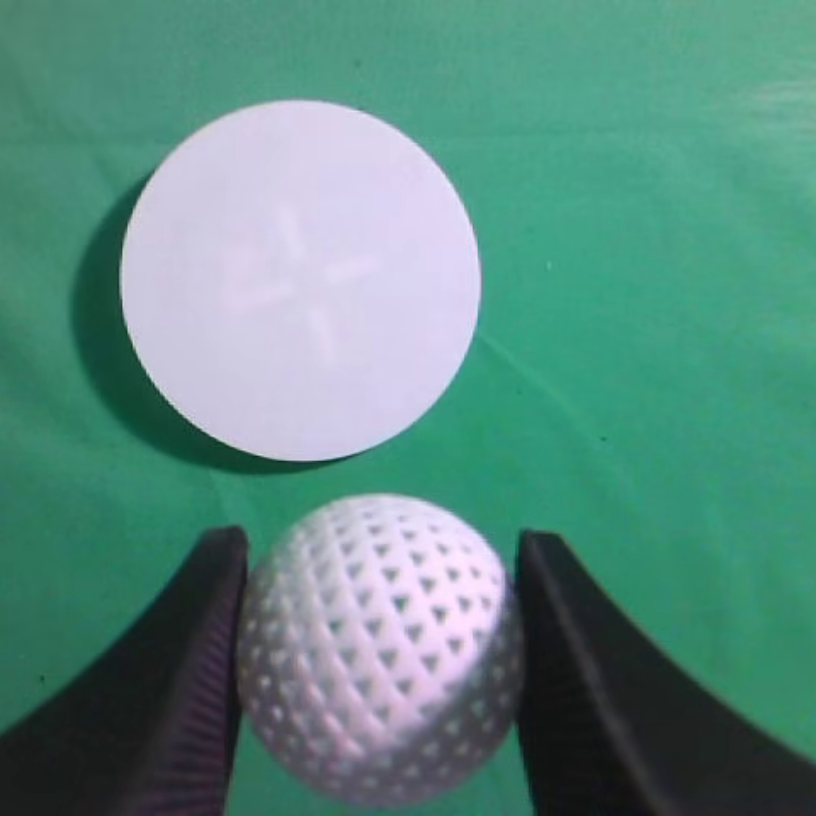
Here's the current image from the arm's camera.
Q1. Does the white plate surpass 0.06 m in width? (Y/N)
A1. Y.

Q2. Identify whichever of the white plate and the dimpled ball lies farther from the camera.
A2. The white plate.

